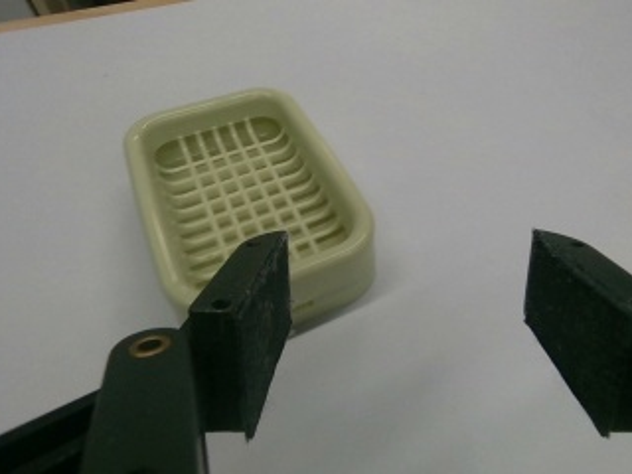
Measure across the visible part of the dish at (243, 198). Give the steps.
Actual size ≈ 8.4 cm
Opposite edges: (151, 244), (356, 186)
Apparent size = √((356 − 151)² + (244 − 186)²) = 213 px
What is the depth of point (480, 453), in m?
0.149
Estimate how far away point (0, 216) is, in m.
0.209
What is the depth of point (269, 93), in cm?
22.3
